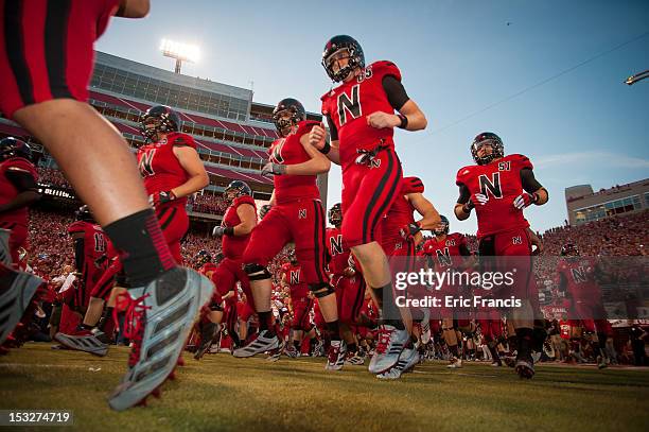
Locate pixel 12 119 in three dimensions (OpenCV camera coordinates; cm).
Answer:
(-108, -33, 127)

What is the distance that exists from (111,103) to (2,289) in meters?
51.6

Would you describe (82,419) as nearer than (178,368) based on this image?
Yes

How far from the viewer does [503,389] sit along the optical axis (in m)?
2.51

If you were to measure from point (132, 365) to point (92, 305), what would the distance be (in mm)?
3597

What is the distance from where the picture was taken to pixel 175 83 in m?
50.6

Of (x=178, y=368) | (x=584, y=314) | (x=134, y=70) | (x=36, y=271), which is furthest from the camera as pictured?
(x=134, y=70)

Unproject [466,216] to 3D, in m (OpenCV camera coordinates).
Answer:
(1.69, 0.00, 4.40)

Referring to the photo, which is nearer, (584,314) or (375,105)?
(375,105)

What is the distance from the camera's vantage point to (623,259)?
17.2 metres

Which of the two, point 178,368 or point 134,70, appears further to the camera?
point 134,70

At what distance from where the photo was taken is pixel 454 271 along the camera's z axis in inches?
302

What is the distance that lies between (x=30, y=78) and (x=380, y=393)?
6.95 feet

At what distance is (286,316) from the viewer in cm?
1285

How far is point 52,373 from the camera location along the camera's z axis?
1955mm

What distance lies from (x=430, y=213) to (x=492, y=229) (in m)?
0.75

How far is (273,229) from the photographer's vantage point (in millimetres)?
4242

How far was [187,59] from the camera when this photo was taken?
50625 millimetres

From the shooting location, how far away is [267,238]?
4.21 m

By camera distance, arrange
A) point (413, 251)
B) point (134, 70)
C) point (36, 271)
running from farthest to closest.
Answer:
point (134, 70), point (36, 271), point (413, 251)

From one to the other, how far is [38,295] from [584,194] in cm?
6820

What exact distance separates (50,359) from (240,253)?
285 centimetres

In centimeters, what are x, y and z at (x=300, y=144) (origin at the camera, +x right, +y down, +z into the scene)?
(-29, -85, 443)
